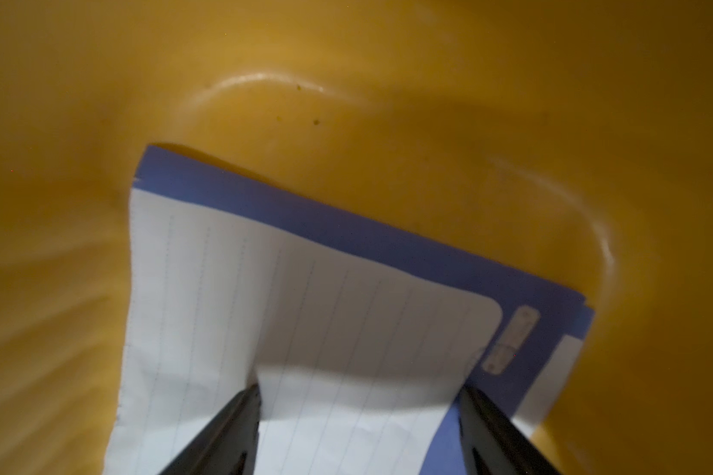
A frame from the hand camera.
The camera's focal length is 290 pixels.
Camera view: the yellow tray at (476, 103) left or right of the gripper?
Options: left | right
Answer:
right
What forward advance puts the fingertips level with the yellow tray in inches?
Answer:
0.6 in
